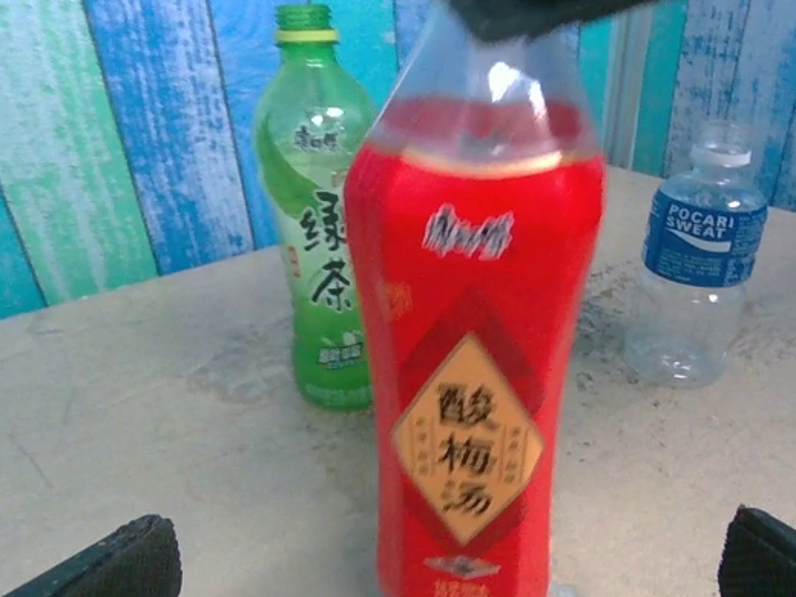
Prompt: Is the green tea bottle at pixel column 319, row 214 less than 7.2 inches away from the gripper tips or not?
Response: No

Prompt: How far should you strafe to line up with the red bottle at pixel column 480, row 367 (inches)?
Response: Right by 0.3 inches

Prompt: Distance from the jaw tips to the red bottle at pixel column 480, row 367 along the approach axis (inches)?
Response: About 2.1 inches

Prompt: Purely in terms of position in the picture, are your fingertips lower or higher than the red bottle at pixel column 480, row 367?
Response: Lower

